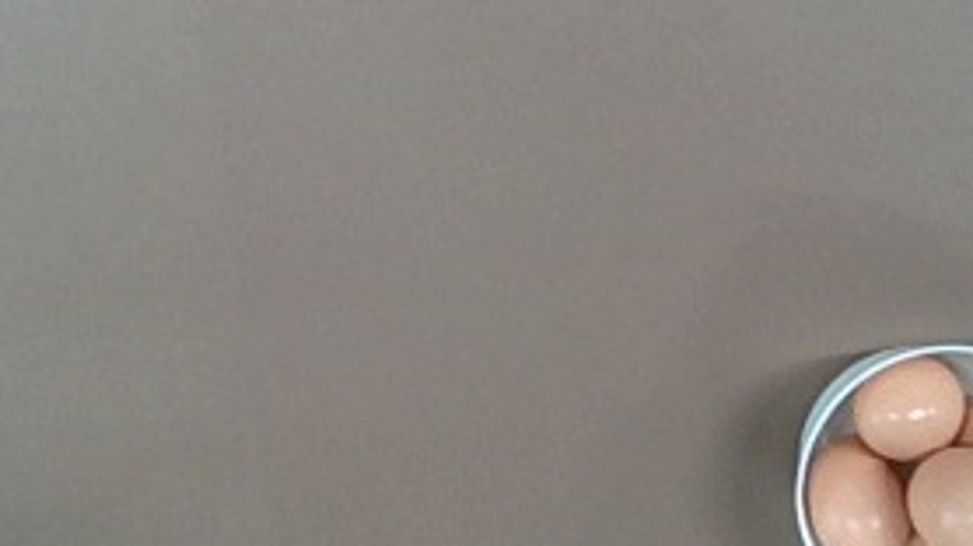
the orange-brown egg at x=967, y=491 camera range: 50.9 centimetres.
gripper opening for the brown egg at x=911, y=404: 4.5 centimetres.
